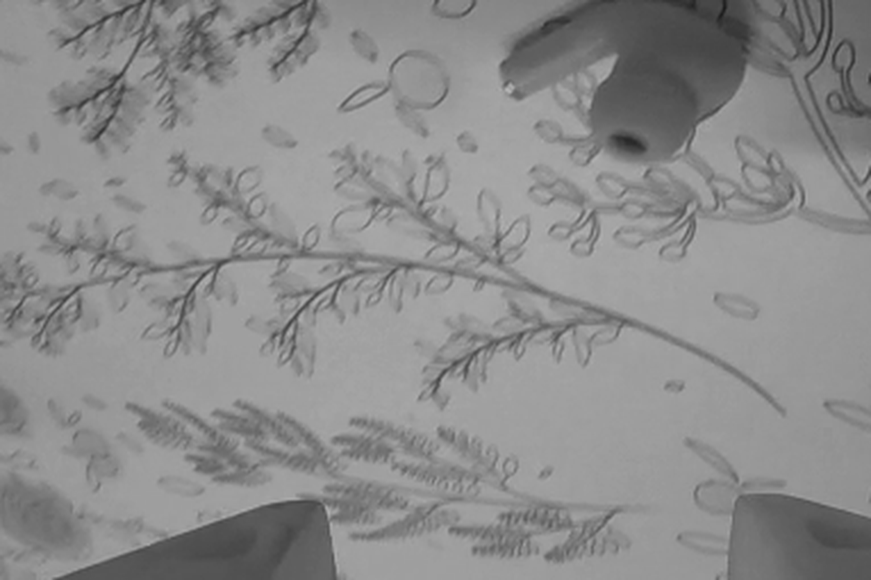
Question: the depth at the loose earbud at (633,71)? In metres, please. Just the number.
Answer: 0.106

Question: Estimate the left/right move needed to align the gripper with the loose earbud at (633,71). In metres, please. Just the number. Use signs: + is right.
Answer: 0.013

